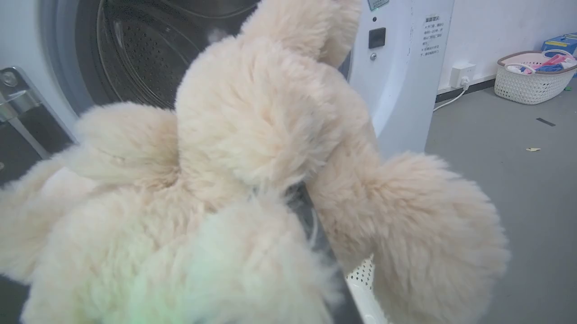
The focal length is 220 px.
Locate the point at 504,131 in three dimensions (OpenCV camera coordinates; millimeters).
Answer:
(824, -93, 792)

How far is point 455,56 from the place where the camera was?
3.032 feet

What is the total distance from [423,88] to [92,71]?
43.8 cm

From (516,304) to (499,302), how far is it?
0.03m

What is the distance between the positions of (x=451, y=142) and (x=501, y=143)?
6.25 inches

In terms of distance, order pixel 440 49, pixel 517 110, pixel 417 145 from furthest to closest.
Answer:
pixel 517 110, pixel 417 145, pixel 440 49

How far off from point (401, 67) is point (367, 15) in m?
0.08

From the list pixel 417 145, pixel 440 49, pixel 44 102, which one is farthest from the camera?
pixel 417 145

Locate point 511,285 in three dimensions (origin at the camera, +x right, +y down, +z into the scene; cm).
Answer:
(46.8, 26.8, 42.5)

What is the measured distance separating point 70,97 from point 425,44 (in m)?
0.43

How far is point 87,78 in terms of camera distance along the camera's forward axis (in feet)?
0.78

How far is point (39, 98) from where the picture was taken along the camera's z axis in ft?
0.74

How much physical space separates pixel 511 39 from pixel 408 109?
3.744ft

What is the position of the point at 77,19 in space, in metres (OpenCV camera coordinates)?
(-0.204, -0.135, 0.203)

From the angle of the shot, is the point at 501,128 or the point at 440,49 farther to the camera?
the point at 501,128

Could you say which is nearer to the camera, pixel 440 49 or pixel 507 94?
pixel 440 49

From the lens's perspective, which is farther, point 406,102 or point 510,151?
point 510,151

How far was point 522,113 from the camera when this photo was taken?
33.70 inches

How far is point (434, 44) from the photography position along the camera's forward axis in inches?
11.03

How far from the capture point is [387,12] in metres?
0.26

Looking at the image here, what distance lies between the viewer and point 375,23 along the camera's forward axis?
0.27m

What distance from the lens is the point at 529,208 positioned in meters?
0.55

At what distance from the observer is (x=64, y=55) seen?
21.2cm
